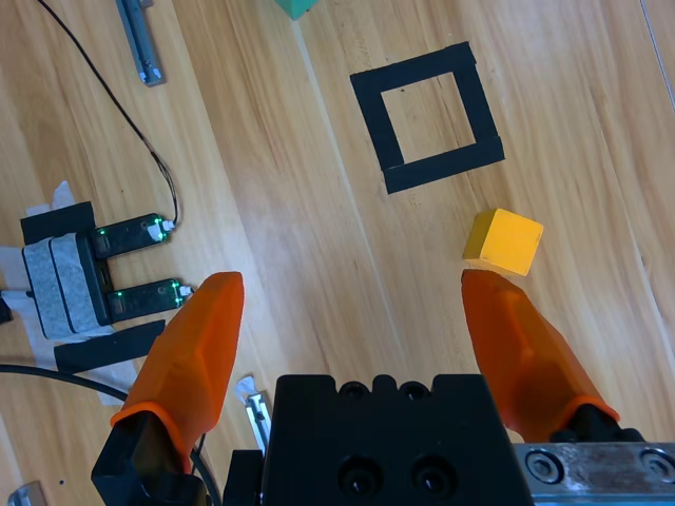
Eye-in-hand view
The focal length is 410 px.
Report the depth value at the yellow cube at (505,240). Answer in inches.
The distance between the lens and the yellow cube at (505,240) is 11.8 in.

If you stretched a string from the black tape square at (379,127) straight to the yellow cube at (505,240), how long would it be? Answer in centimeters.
distance from the black tape square at (379,127) to the yellow cube at (505,240) is roughly 13.4 cm

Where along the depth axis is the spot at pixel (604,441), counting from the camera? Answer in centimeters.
The range from the camera to the spot at pixel (604,441) is 8.3 cm.

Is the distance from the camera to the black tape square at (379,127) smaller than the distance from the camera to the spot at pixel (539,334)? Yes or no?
No.

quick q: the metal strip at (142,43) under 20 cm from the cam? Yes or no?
No.

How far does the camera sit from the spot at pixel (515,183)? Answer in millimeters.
The spot at pixel (515,183) sits 341 mm from the camera.

